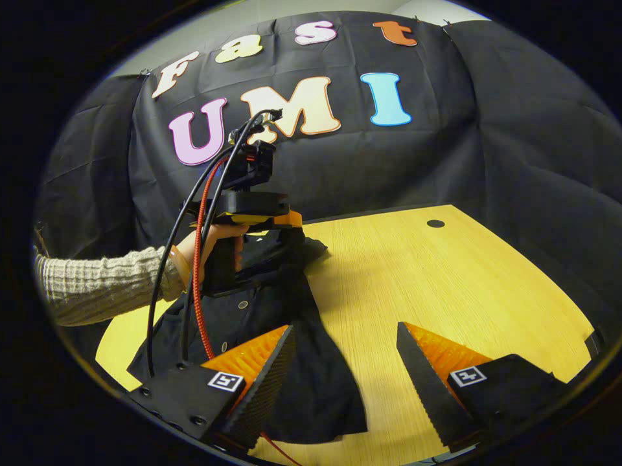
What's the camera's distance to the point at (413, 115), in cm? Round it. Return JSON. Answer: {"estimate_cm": 64}
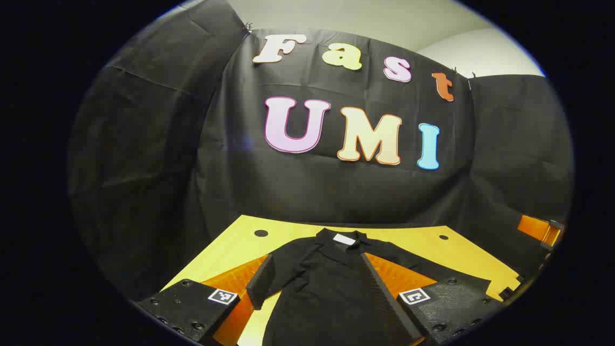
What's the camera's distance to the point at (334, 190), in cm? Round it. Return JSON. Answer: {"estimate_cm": 77}
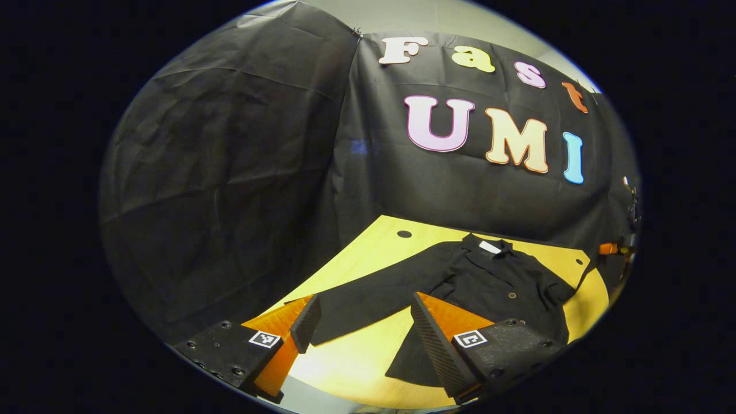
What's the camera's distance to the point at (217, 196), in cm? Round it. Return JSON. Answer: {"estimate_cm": 35}
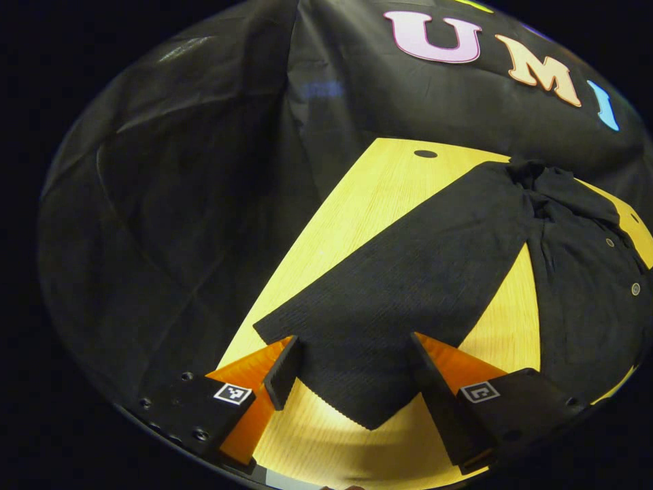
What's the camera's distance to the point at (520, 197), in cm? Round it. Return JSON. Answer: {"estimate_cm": 22}
